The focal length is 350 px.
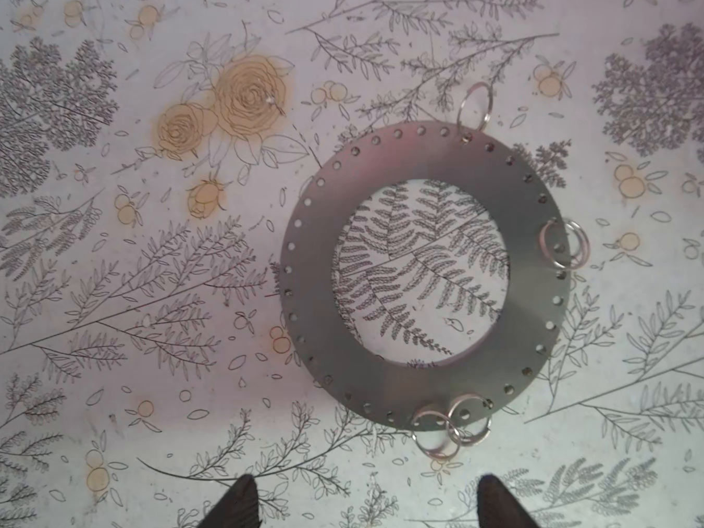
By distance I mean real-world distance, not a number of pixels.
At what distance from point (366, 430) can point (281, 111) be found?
159mm

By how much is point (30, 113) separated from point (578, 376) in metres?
0.322

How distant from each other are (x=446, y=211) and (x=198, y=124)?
0.140 meters

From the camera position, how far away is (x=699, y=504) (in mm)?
137

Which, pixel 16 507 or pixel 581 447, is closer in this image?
pixel 581 447

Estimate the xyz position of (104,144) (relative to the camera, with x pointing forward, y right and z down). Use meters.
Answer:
(0.207, -0.137, -0.061)

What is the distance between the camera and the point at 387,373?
164 millimetres

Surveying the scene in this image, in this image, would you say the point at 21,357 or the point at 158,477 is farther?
the point at 21,357

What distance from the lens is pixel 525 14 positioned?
182 mm

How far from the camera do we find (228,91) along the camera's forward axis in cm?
20.0

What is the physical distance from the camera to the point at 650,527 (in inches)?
5.44

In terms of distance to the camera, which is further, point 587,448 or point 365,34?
point 365,34

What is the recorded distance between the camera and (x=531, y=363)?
0.509 feet

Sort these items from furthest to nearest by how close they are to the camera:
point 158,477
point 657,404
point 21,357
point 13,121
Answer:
1. point 13,121
2. point 21,357
3. point 158,477
4. point 657,404

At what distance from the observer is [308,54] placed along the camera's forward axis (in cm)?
19.7

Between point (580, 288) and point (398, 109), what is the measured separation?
4.77 inches

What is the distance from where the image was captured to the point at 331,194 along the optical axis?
18.3cm

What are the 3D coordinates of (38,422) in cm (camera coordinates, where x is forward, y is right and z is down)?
(19.0, -16.8, 8.0)

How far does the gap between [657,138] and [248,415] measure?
233 mm

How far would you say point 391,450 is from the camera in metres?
0.160

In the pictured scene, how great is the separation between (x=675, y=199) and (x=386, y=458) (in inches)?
6.95

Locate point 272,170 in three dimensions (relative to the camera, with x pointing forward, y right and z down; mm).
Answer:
(190, -41, -45)

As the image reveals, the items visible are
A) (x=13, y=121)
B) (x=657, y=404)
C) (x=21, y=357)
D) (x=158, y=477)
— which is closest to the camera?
(x=657, y=404)
